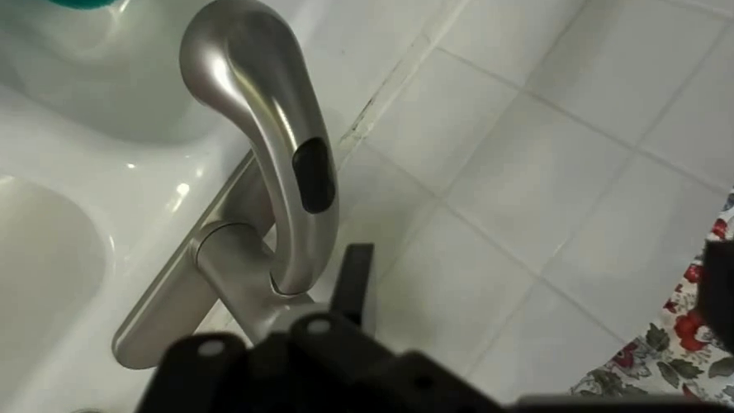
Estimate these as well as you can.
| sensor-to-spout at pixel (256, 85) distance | 260 mm |
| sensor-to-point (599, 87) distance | 432 mm |
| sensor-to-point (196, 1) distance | 567 mm |
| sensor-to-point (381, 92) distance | 545 mm |
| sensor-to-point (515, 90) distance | 476 mm |
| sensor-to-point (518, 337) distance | 407 mm |
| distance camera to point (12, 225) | 595 mm |
